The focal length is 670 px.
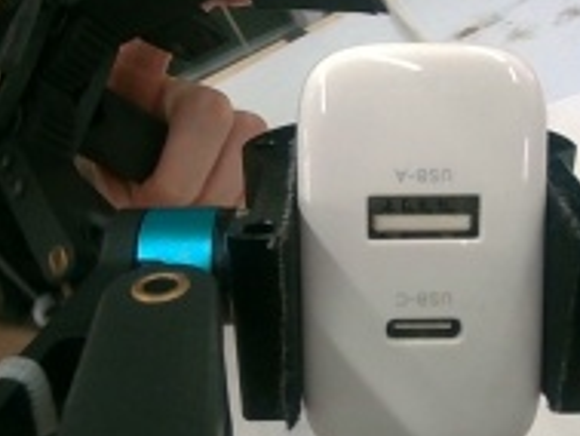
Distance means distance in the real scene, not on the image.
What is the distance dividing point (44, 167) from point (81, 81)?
0.03 metres

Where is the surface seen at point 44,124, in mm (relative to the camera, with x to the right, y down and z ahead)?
(-61, -23, 172)

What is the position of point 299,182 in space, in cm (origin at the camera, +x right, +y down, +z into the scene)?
(0.2, -0.5, 9.4)

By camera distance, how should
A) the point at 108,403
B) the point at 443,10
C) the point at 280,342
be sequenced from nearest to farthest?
the point at 108,403
the point at 280,342
the point at 443,10

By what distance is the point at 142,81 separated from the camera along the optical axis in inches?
8.54

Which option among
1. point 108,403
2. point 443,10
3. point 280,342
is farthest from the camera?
point 443,10

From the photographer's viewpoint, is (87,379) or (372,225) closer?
(87,379)

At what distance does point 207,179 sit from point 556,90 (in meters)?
0.21

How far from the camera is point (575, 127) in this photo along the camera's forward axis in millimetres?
263

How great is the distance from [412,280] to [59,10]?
0.13 meters

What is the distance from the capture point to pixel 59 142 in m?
0.17

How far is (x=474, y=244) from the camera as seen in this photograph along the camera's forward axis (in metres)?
0.09

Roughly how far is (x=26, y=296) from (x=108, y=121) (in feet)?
0.22

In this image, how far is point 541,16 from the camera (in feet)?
1.37

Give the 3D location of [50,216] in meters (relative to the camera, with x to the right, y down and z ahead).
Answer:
(-0.052, 0.000, 0.151)

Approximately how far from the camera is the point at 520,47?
398mm

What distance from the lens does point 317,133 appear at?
9.1 centimetres

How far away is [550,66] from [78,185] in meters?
0.29

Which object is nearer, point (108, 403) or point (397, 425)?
point (108, 403)

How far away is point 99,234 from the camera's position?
0.15 metres

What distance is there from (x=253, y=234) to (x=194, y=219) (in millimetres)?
11

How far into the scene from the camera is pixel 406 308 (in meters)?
0.09

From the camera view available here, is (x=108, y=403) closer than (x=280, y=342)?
Yes
